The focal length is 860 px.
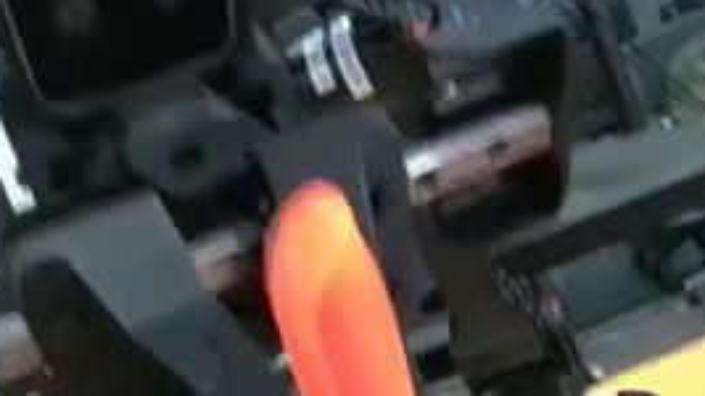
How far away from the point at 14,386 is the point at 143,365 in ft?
0.135

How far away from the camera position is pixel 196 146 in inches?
7.02

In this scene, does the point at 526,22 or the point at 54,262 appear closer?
the point at 54,262

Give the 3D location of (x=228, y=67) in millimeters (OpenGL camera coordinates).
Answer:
(-27, 28, -187)

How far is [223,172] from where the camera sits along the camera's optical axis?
0.585 ft

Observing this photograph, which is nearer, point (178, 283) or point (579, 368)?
point (178, 283)

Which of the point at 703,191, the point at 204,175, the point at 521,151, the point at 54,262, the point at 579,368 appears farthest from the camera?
the point at 703,191

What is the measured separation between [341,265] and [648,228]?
98.9cm

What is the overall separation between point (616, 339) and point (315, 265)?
3.498m

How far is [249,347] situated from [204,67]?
0.221 ft

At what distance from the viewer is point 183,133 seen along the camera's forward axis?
0.177m

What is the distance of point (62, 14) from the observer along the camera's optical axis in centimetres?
16.2

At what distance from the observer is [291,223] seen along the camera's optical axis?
4.81 inches

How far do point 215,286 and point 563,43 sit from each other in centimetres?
9.5

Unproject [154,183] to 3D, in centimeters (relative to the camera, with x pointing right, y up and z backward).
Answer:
(-4.0, 0.3, -17.3)

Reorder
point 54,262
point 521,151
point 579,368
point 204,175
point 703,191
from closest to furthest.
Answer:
point 54,262 < point 204,175 < point 521,151 < point 579,368 < point 703,191

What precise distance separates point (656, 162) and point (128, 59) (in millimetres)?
1098

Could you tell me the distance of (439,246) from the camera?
220mm

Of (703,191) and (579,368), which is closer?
(579,368)

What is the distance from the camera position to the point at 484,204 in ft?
0.719

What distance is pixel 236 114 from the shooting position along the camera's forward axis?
18.2cm

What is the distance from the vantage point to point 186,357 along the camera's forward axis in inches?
5.66

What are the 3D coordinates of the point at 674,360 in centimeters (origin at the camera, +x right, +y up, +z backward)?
(24.3, -12.3, -64.1)
